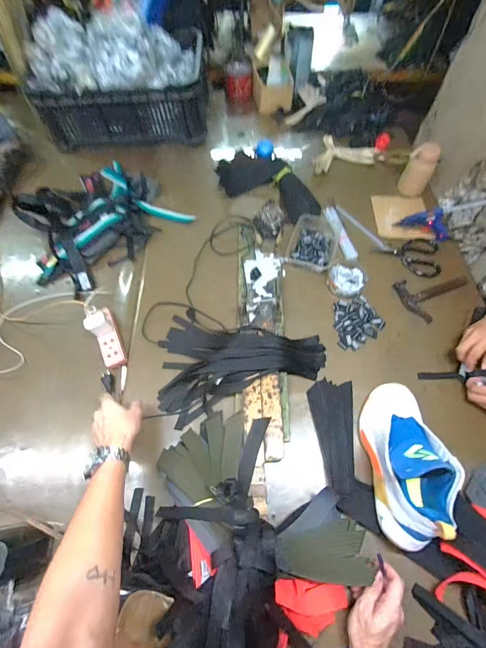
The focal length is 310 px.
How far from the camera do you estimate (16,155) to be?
1.00 m

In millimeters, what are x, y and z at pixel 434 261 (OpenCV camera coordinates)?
(509, -166, 809)

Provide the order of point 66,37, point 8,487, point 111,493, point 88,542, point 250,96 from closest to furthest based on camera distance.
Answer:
point 88,542, point 111,493, point 8,487, point 66,37, point 250,96

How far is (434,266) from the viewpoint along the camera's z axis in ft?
2.65

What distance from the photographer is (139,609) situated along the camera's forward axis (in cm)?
38.8

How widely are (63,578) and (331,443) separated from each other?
45.1cm

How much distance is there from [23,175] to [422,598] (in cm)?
140.0

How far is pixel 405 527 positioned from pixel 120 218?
3.042ft

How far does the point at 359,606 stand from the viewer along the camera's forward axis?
0.46 metres

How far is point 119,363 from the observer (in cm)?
67.9

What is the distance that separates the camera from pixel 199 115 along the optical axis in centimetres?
99.9

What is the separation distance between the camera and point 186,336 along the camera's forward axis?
710mm

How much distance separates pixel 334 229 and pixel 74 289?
2.285 ft

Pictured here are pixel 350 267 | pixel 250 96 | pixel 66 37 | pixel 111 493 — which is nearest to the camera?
pixel 111 493

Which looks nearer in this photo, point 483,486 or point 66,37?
point 483,486

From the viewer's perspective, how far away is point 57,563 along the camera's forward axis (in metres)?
0.32

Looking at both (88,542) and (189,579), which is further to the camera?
(189,579)

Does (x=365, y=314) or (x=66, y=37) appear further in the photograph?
(x=66, y=37)

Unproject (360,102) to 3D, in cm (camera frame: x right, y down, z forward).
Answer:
(40.5, -76.4, 104.9)

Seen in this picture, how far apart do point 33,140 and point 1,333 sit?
0.74 m

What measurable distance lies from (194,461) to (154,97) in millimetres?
1037

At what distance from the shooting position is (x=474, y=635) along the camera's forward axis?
475mm

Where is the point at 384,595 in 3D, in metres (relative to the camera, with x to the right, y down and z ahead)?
(0.211, 0.403, 0.461)
